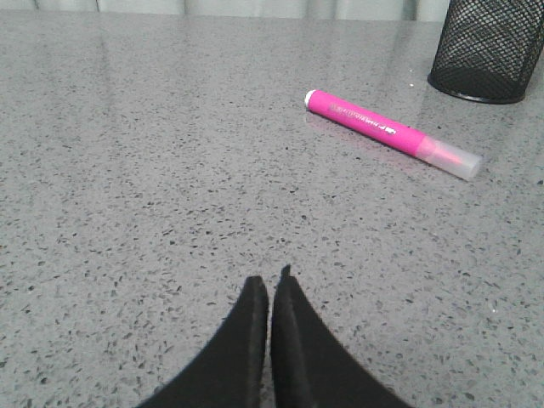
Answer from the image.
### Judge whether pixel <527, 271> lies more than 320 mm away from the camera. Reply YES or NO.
NO

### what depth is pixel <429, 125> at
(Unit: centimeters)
31.3

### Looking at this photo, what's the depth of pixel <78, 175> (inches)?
9.3

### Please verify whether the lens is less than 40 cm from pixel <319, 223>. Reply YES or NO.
YES

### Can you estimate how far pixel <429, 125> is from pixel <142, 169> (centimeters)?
20.7

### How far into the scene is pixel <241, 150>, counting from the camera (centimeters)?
26.8

